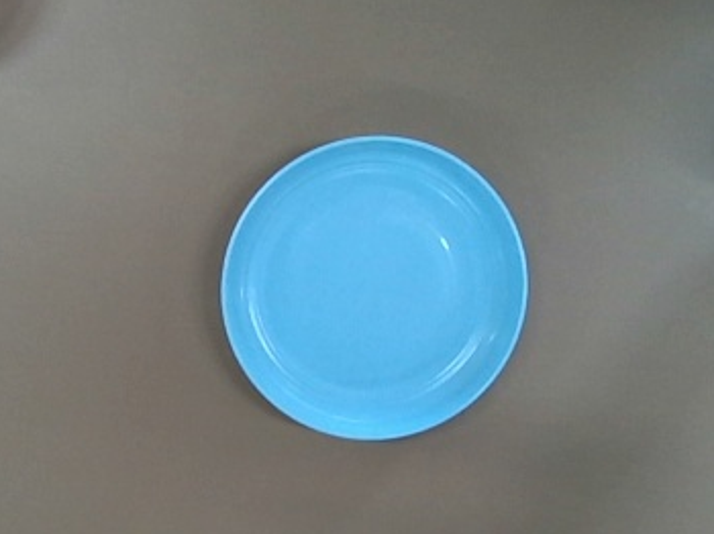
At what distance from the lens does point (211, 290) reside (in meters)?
0.533

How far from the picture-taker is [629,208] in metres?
0.560

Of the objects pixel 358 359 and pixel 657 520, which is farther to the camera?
pixel 657 520

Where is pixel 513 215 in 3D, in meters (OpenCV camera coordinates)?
(0.102, -0.033, 0.553)

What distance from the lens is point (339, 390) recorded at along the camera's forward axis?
0.540 metres

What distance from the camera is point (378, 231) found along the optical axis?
1.765 feet

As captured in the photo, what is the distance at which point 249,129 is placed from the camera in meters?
0.530

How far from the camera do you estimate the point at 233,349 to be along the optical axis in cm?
51.6

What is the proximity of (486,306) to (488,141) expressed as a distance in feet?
0.358

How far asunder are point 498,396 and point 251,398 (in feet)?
0.563

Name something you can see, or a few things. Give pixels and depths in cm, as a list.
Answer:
- blue plate [372,290]: 54.0 cm

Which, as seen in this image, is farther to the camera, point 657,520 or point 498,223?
point 657,520

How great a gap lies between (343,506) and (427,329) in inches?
5.50

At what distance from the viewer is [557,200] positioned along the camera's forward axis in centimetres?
55.5

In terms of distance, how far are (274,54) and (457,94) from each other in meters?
0.123

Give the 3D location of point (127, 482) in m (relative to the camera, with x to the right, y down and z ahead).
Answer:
(-0.163, 0.152, 0.535)

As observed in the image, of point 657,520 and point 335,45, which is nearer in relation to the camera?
point 335,45

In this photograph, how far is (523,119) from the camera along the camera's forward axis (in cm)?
54.9
